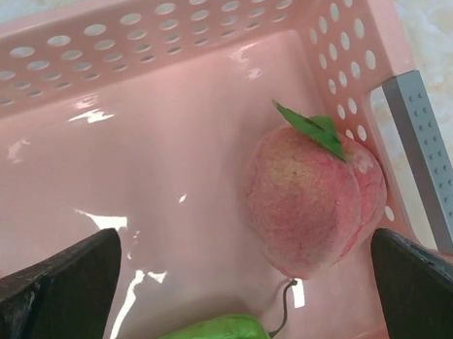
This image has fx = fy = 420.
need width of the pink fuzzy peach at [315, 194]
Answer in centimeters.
Somewhere near 6.6 centimeters.
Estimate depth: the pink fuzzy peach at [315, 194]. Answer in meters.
Estimated at 0.176 meters.
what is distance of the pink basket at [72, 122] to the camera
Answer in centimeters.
It's about 23.3 centimeters away.
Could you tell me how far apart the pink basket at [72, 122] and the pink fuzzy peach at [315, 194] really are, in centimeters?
About 14.4 centimeters.
